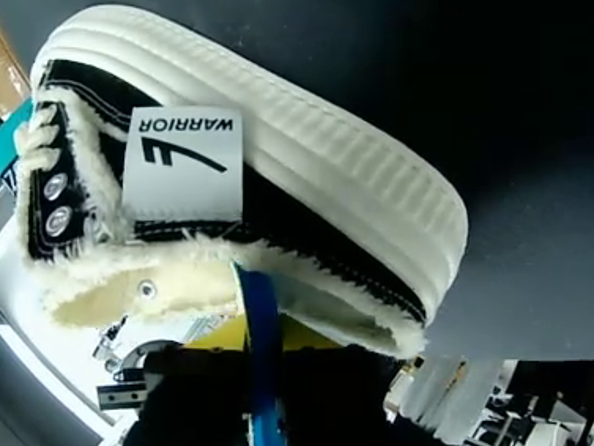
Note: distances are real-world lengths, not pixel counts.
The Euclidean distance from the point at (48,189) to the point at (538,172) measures 6.7 in.
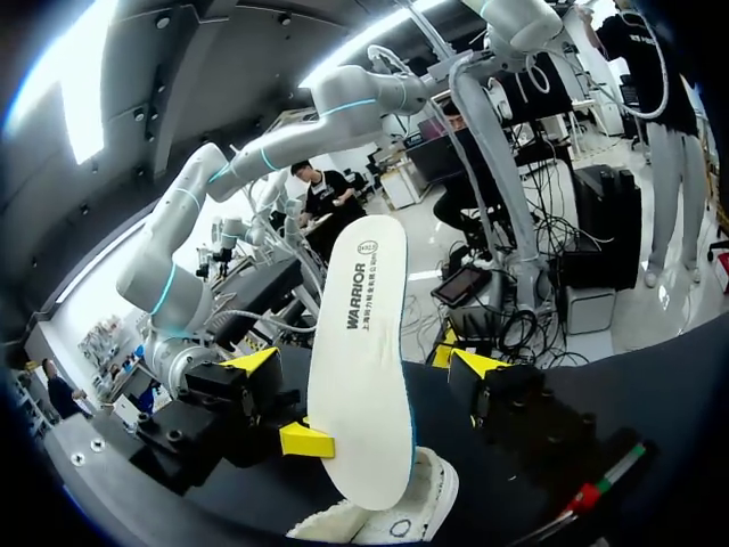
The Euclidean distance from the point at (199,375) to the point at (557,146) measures 54.2 in.
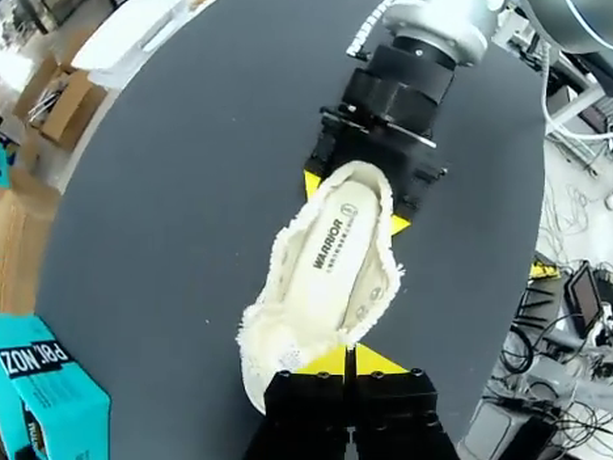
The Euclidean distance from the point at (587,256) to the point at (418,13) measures 68.4 in.
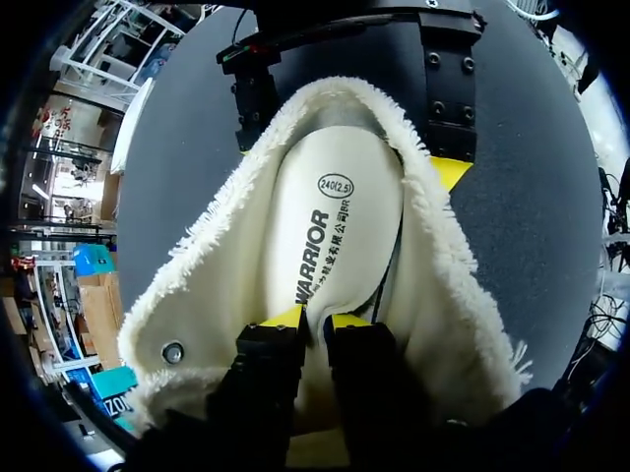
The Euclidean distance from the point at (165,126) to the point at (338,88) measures 10.6 in.
